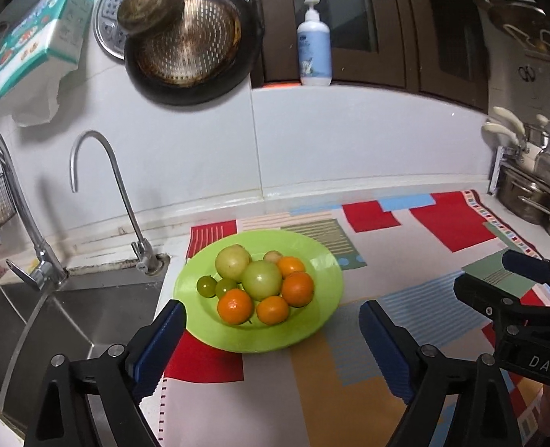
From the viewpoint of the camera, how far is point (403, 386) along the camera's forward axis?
0.059 meters

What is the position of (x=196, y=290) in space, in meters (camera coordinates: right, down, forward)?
(-0.104, 0.088, 0.290)

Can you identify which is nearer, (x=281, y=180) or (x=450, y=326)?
(x=450, y=326)

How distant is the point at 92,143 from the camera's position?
0.333m

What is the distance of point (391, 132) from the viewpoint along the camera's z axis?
0.421 meters

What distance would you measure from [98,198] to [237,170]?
1.002ft

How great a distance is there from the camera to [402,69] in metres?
0.409

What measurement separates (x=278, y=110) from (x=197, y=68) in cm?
15.8

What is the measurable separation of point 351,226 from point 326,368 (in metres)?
0.272

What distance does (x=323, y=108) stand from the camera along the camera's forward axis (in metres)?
0.384

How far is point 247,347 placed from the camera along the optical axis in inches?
8.20

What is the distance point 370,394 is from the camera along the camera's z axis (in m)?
0.163

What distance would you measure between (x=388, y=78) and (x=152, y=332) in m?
0.600

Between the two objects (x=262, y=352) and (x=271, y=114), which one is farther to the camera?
(x=271, y=114)

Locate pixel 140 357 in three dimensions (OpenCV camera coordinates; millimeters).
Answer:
(-48, 47, 63)

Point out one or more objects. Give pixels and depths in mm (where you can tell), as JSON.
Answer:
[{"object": "soap bottle", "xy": [314, 51], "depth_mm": 332}, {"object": "steel sink", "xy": [65, 323]}, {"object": "lime-green plate", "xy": [325, 269], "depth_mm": 302}, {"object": "colourful mat", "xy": [352, 380], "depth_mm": 180}, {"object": "hanging pan", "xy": [187, 51], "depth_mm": 263}]

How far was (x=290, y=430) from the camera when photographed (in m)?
0.143

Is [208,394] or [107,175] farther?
[107,175]
